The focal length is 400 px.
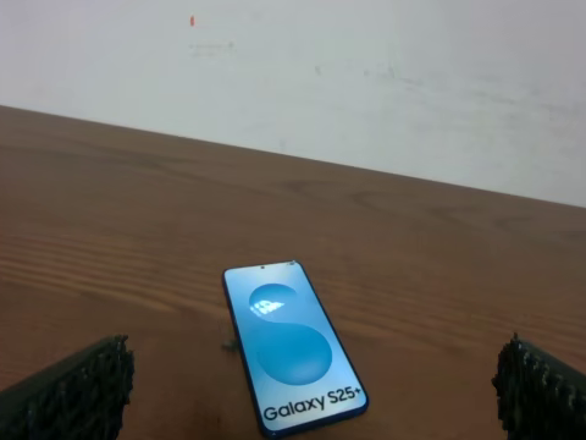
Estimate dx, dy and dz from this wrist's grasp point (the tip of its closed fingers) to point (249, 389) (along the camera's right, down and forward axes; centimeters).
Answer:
(-3.4, 7.9, 17.0)

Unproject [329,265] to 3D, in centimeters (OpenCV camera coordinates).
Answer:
(3.7, 4.6, 39.8)

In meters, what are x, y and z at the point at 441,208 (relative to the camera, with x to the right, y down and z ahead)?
(0.206, -0.016, 0.538)

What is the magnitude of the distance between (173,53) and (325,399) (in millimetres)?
497

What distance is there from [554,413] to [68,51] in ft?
2.225

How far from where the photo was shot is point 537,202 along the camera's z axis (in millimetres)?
606

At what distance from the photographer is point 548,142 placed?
568 mm

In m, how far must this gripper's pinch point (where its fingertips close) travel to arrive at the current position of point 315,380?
0.193

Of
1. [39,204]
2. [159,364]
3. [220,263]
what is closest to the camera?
[159,364]

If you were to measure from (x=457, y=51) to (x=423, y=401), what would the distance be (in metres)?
0.450

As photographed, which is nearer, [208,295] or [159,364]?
[159,364]

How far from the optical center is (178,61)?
0.566 m

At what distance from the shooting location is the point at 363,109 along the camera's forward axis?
0.571 meters

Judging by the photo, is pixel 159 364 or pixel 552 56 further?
pixel 552 56

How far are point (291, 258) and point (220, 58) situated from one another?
32.1 cm

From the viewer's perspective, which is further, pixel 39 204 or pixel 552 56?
pixel 552 56

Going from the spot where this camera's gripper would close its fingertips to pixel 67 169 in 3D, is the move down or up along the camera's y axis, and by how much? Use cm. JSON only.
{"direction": "up", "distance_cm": 9.5}

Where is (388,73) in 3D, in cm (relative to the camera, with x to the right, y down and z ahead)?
(13.4, -20.3, 54.3)

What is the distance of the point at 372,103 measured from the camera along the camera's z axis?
0.566 metres

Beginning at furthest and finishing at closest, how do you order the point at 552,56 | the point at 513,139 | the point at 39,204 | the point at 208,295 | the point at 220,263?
the point at 513,139 → the point at 552,56 → the point at 39,204 → the point at 220,263 → the point at 208,295

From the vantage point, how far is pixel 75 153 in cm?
52.9

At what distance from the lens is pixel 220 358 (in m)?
0.289

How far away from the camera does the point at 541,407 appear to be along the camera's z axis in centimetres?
7.9

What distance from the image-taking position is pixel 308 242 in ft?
1.403

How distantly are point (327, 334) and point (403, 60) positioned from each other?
39.9 centimetres

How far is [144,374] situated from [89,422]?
0.665ft

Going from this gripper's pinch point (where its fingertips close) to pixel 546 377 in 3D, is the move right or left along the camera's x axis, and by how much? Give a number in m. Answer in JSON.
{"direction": "right", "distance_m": 0.046}
